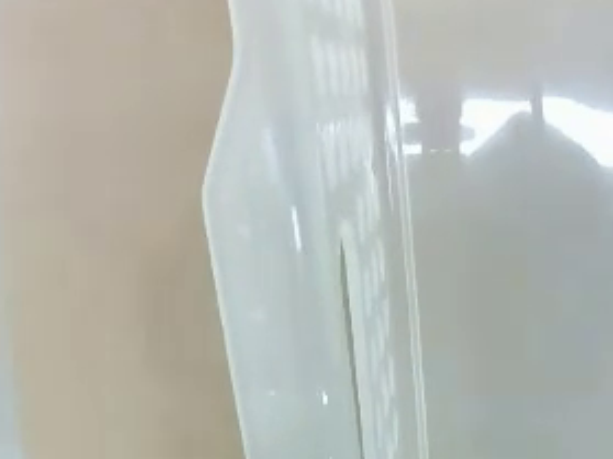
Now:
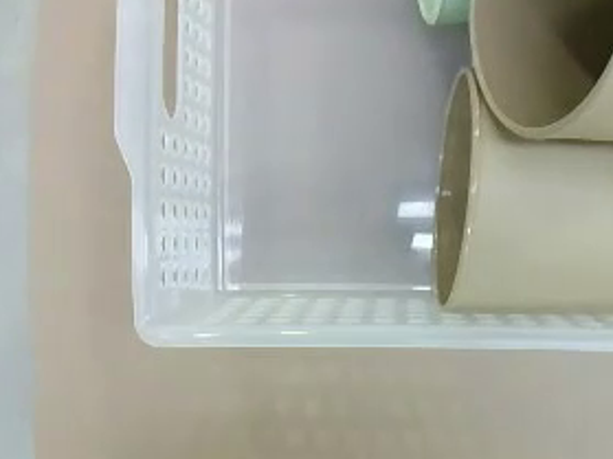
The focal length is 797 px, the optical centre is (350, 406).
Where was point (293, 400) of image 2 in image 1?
out of view
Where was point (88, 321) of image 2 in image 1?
out of view
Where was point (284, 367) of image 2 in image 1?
out of view
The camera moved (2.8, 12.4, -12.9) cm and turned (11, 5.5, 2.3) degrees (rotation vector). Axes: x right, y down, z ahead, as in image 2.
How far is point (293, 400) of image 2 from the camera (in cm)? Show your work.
Match in image 1: out of view, so can't triangulate
Depth ≈ 34.2 cm
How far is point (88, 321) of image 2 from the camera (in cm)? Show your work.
Match in image 1: out of view, so can't triangulate
Depth ≈ 34.1 cm
